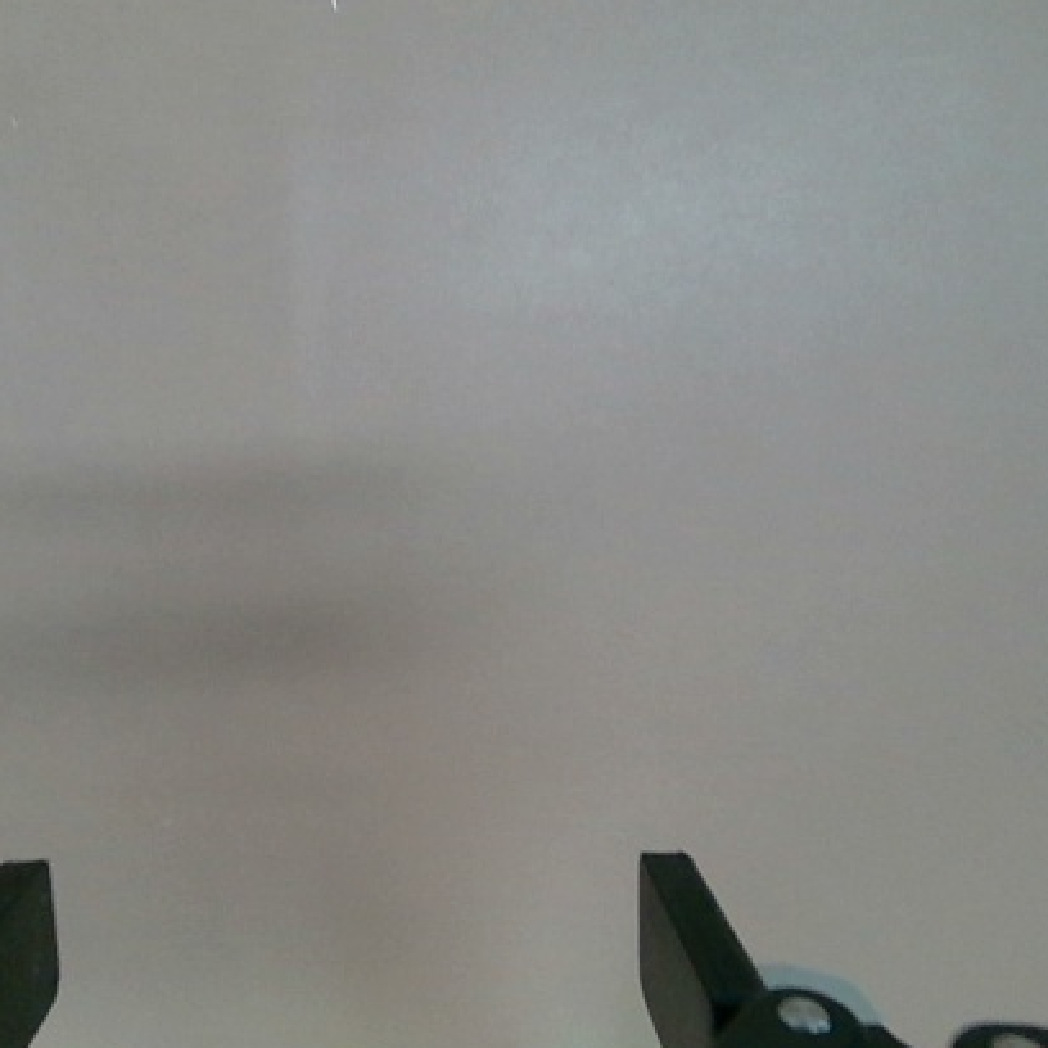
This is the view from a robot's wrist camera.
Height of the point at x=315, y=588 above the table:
0.000 m
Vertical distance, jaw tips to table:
0.454 m
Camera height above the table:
0.604 m
